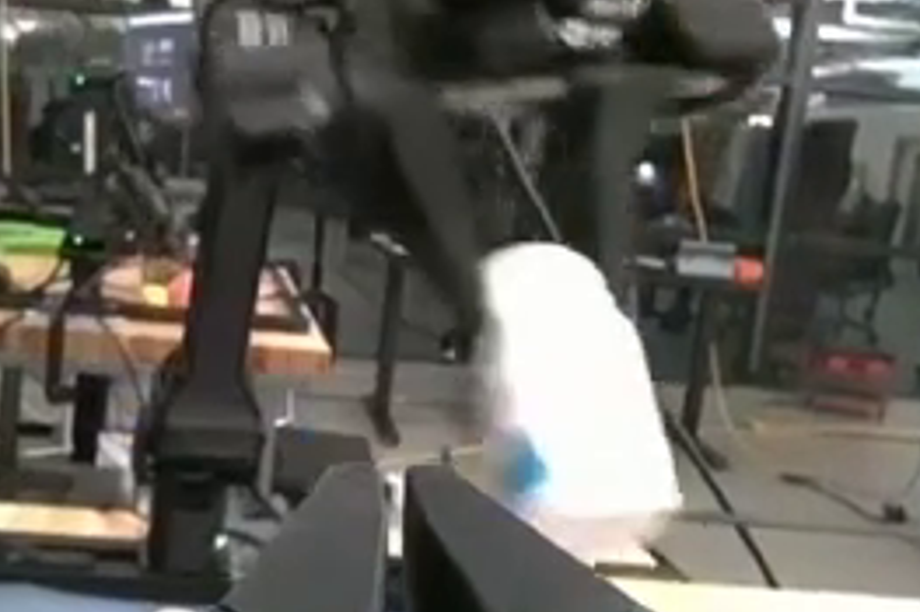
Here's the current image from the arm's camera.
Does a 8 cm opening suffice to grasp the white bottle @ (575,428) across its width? Yes
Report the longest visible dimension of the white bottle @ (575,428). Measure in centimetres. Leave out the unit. 9.3
